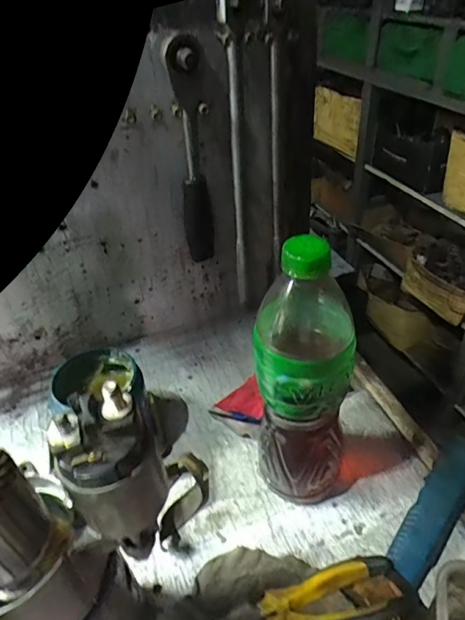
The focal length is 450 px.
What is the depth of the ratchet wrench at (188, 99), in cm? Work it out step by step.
Opposite edges: (181, 33), (203, 261)
Real size across the view ≈ 25.1 cm
Apparent size = √((203 − 181)² + (261 − 33)²) = 229 px
Depth = focal length × real size / apparent size = 450 × 25.1 / 229 = 49.3 cm
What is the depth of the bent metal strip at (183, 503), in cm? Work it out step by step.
Opposite edges: (187, 453), (176, 545)
Real size across the view ≈ 9.1 cm
Apparent size = √((187 − 176)² + (545 − 453)²) = 93 px
Depth = focal length × real size / apparent size = 450 × 9.1 / 93 = 44.0 cm
